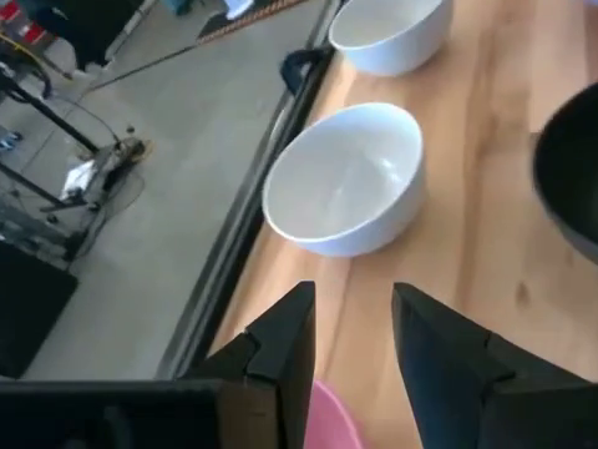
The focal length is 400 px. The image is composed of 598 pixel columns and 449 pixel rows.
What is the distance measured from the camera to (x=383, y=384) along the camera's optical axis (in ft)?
1.008

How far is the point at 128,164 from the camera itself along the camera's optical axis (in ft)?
11.246

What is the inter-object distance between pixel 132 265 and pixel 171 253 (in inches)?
13.23

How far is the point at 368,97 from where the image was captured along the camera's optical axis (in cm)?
51.0

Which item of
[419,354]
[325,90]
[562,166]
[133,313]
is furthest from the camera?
[133,313]

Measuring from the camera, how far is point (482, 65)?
434 millimetres

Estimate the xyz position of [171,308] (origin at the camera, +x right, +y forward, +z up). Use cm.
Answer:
(-65.7, 210.5, -43.4)

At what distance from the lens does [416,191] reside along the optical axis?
319mm

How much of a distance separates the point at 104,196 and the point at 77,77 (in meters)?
2.463

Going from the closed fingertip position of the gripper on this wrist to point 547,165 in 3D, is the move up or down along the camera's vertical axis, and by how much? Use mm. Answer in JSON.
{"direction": "up", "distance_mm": 60}

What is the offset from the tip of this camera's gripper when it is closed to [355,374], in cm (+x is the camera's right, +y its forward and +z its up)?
(3.1, 21.5, -10.1)

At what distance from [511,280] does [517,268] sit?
0.034ft

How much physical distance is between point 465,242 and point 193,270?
6.548 ft

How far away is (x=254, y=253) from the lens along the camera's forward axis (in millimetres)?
466

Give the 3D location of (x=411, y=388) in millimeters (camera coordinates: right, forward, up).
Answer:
(25, 87, -36)

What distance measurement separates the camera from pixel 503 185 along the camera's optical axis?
342mm

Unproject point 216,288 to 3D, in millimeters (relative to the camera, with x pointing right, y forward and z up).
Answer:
(-90, 443, -70)

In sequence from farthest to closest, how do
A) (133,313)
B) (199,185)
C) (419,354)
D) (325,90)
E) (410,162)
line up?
(199,185) > (133,313) > (325,90) > (410,162) > (419,354)

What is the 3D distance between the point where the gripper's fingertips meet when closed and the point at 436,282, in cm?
24.2

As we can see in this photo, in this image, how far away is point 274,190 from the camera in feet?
1.272

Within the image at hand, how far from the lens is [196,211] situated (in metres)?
2.485

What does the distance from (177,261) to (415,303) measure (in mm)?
2334

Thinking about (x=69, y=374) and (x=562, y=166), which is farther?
(x=69, y=374)

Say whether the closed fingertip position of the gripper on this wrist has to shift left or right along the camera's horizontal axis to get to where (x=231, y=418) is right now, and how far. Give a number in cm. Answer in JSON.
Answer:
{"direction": "left", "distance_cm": 2.1}

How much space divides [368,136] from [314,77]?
0.260 m

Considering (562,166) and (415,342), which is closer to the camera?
(415,342)

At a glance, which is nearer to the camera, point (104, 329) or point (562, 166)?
point (562, 166)
